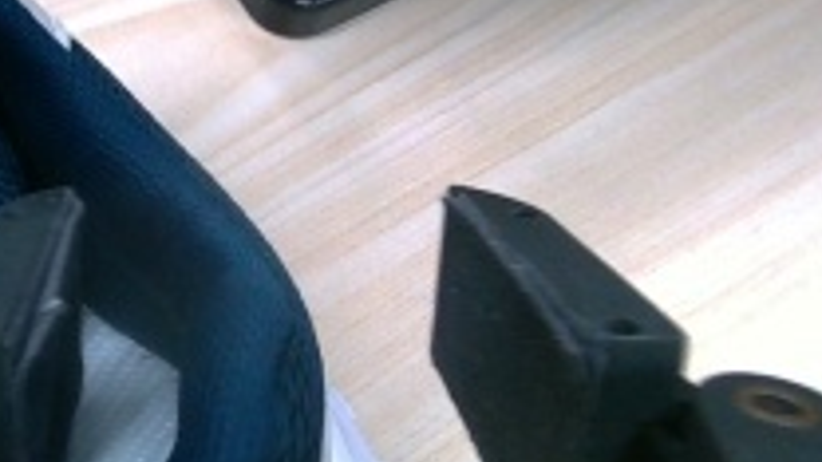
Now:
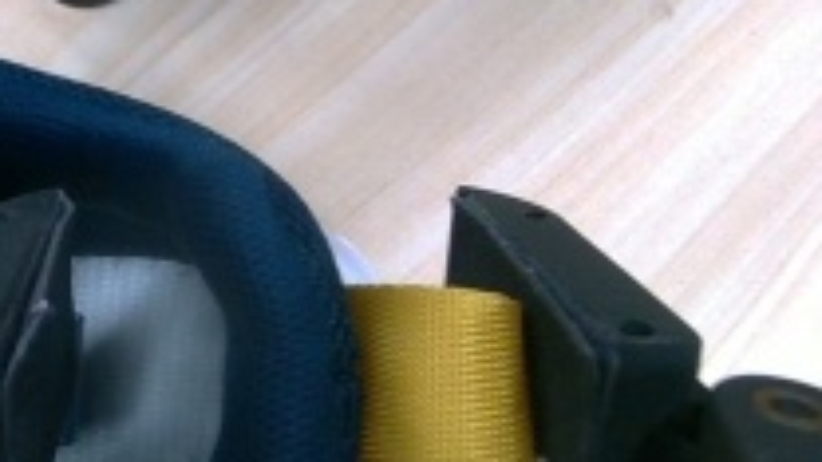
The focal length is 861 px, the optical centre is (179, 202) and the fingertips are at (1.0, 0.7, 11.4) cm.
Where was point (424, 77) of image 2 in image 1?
[609, 161]
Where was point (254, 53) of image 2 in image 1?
[442, 109]
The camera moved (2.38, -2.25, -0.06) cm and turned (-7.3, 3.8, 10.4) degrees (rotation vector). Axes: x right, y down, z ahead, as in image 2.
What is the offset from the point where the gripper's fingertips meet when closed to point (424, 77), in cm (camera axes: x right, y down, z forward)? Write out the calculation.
Same point in image 1: (609, 161)
Lens distortion: small
Corrected for the turn = (609, 161) rotated by (7.3, -3.8, -10.4) degrees = (524, -18)
Parallax in x = 524 - 424 = 100 px
Pixels from centre = 524 - 179 = 345 px
Depth = (focal length * move right - pixels from centre * move ahead) / parallax = (861 * 2.38 - 345 * (-0.06)) / 100 = (2049.18 - (-20.7)) / 100 = 2069.88 / 100 = 20.7 cm
Right of the camera = (x - centre x) * depth / focal length = (424 - 179) * 20.7 / 861 = 5.9 cm
Down from the camera = (y - centre y) * depth / focal length = (77 - 202) * 20.7 / 861 = -3.0 cm
Offset = (right, down, depth) - fingertips = (5.9, -3.0, 20.7) - (1.0, 0.7, 11.4) = (4.9, -3.7, 9.3) cm
If I closed now, would that point be between the fingertips? no
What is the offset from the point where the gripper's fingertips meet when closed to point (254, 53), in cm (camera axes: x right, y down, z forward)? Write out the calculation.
Same point in image 1: (442, 109)
Lens distortion: small
Corrected for the turn = (442, 109) rotated by (7.3, -3.8, -10.4) degrees = (356, -43)
Parallax in x = 356 - 254 = 102 px
Pixels from centre = 356 - 179 = 177 px
Depth = (focal length * move right - pixels from centre * move ahead) / parallax = (861 * 2.38 - 177 * (-0.06)) / 102 = (2049.18 - (-10.62)) / 102 = 2059.8 / 102 = 20.2 cm
Right of the camera = (x - centre x) * depth / focal length = (254 - 179) * 20.2 / 861 = 1.8 cm
Down from the camera = (y - centre y) * depth / focal length = (53 - 202) * 20.2 / 861 = -3.5 cm
Offset = (right, down, depth) - fingertips = (1.8, -3.5, 20.2) - (1.0, 0.7, 11.4) = (0.8, -4.2, 8.8) cm
If I closed now, would that point be between the fingertips? no
